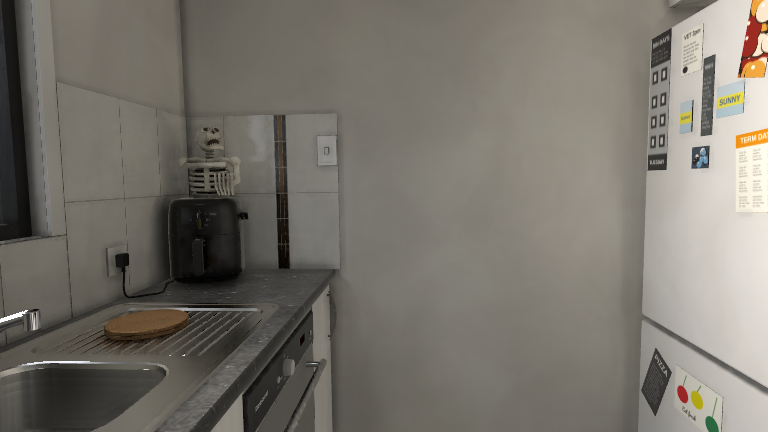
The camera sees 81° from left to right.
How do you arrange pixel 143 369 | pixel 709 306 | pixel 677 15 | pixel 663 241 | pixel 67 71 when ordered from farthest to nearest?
pixel 677 15 → pixel 663 241 → pixel 709 306 → pixel 67 71 → pixel 143 369

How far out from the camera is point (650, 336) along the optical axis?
1.56 metres

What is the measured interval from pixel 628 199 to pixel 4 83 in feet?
6.27

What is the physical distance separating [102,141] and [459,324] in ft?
4.44

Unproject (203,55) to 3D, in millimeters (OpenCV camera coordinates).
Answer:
(-696, -619, 1744)

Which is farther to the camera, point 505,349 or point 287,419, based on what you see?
point 505,349

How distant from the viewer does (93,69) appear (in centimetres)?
126.4

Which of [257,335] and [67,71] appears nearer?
[257,335]

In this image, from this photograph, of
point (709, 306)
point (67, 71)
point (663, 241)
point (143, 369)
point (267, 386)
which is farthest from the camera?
point (663, 241)

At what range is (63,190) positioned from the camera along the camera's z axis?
1.14 metres

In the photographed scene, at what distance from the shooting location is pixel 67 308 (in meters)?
1.15

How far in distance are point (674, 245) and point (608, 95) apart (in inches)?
23.40

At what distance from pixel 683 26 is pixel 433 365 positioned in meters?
1.42

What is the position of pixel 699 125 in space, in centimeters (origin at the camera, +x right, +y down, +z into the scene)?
(89.4, -25.7, 128.2)

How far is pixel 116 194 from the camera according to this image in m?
1.35

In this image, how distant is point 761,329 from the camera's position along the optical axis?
105.9cm

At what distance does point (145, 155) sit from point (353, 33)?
2.807ft

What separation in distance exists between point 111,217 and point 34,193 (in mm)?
240

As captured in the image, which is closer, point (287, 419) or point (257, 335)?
point (257, 335)

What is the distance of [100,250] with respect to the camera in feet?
4.18

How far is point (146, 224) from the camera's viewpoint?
4.908ft

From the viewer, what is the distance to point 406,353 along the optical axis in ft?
5.86

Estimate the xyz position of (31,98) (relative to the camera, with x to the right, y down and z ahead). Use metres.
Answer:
(-0.839, -0.280, 1.077)
